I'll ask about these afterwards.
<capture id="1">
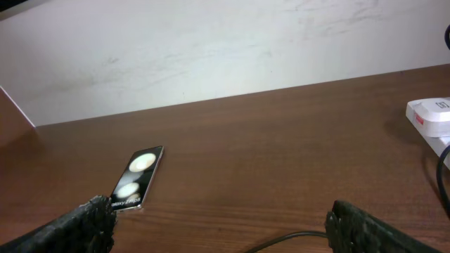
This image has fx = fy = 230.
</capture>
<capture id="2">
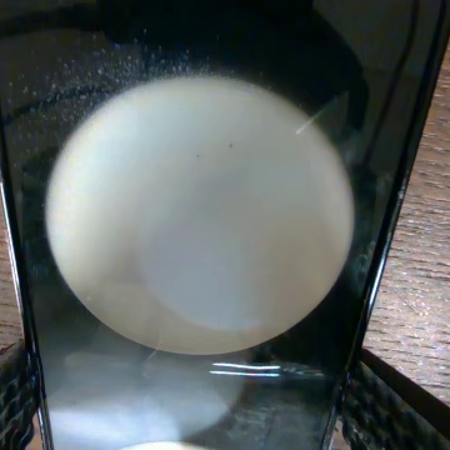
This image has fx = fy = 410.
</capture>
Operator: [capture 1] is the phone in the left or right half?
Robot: Left.
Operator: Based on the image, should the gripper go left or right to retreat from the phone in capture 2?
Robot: Left.
